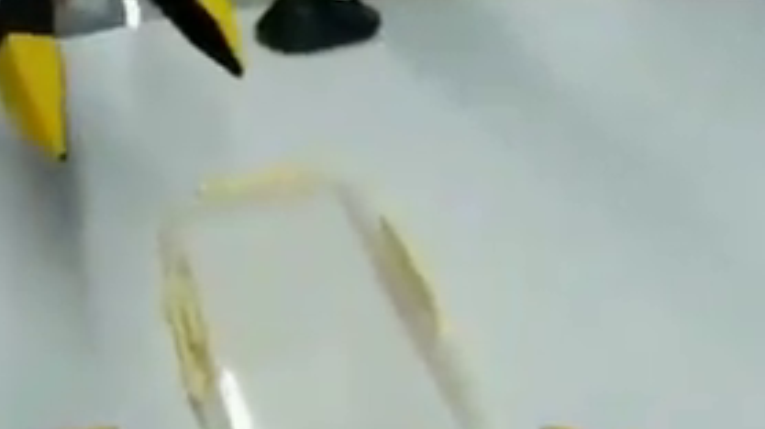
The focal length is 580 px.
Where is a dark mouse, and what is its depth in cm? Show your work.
Pixel: (304, 20)
Edges: (260, 22), (378, 22)
Size in the image = 378 - 260 = 118 px
Real size: about 9.7 cm
Distance = focal length * real size / size in the image = 580 * 9.7 / 118 = 47.7 cm
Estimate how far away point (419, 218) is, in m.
0.317
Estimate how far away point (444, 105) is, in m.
0.407
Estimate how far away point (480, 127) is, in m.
0.389
